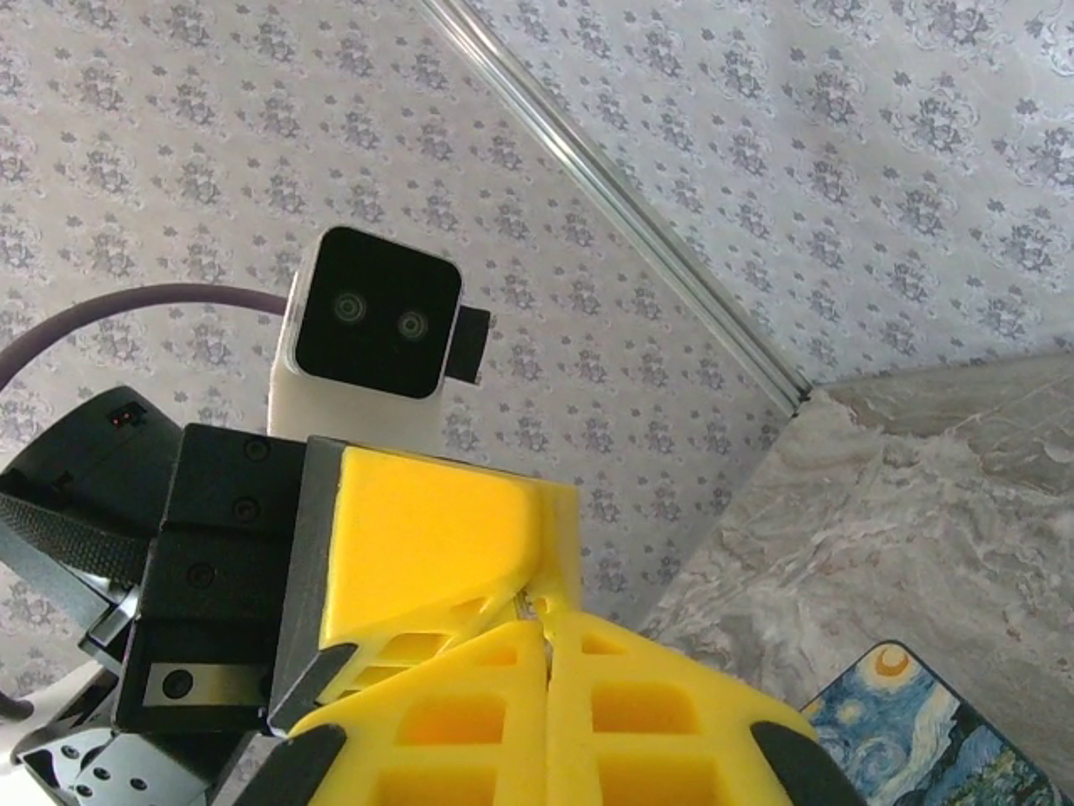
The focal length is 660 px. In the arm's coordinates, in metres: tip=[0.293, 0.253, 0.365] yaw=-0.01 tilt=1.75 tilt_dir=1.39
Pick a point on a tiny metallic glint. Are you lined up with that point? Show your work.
Tiny metallic glint: at (527, 610)
Going straight down, the gripper lands at: (547, 651)
Gap right in the picture ≈ 0.003 m
Gap up in the picture ≈ -0.003 m
Picture right, in the arm's axes = (cos(yaw), sin(yaw)) = (cos(-0.01), sin(-0.01)) = (1.000, -0.010)
Picture up, in the arm's axes = (-sin(yaw), cos(yaw)) = (0.010, 1.000)
Move = gap right × picture right + gap up × picture up = 0.003 × (1.000, -0.010) + (-0.003) × (0.010, 1.000) = (0.003, -0.003) m
Target = tip + move = (0.293, 0.253) + (0.003, -0.003) = (0.296, 0.250) m
Length of the move = √(0.003² + (-0.003)²) = 0.004 m
Lined up (within 0.02 m)? 0.004 < 0.02, so yes
